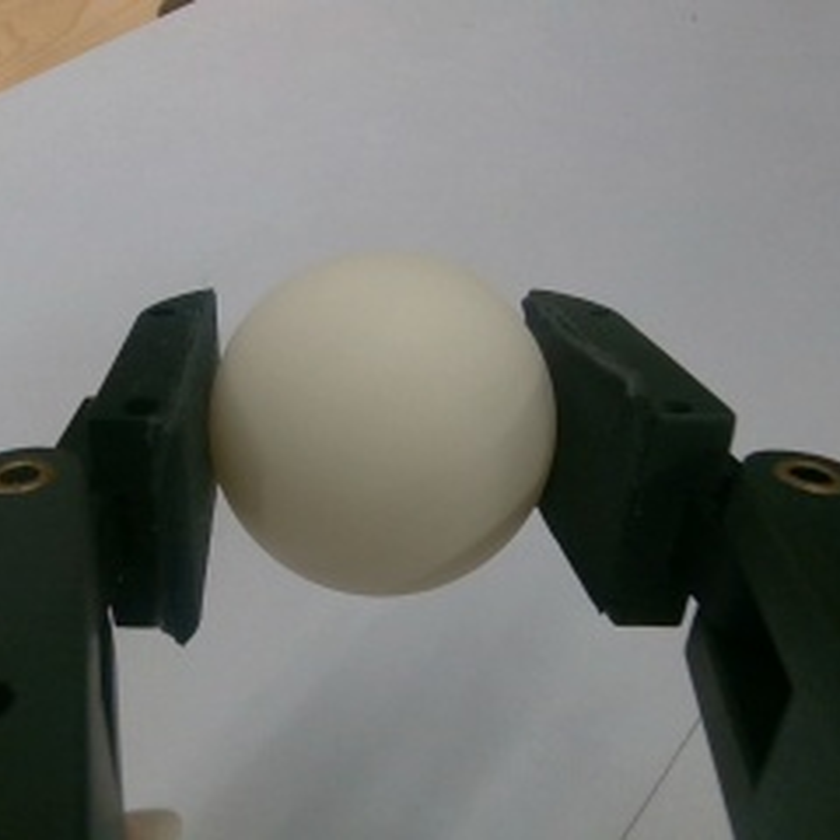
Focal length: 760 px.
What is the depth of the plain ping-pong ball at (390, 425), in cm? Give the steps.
Real span: about 4.4 cm
Edge pixels: (211, 425), (554, 425)
Apparent span = 554 - 211 = 343 px
Depth = focal length * real span / apparent span = 760 * 4.4 / 343 = 9.7 cm
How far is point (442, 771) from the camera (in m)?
0.164
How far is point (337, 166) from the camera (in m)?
0.272
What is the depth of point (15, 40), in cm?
34.3
